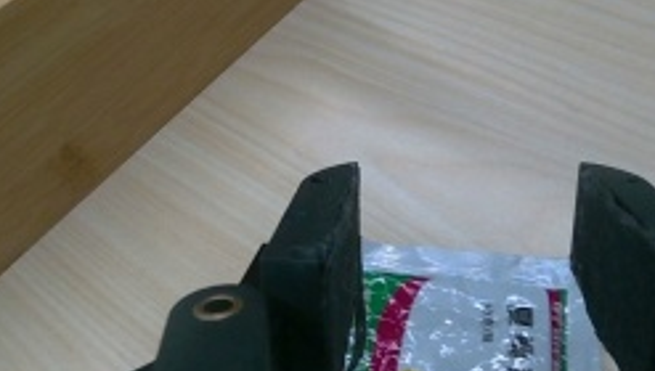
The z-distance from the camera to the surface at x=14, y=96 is 0.193 m.
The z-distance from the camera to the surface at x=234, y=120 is 0.237 m.
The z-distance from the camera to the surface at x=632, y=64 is 0.211 m.
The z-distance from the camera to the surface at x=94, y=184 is 0.230 m.
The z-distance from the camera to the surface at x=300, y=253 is 0.074 m.
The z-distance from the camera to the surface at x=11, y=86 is 0.191 m.
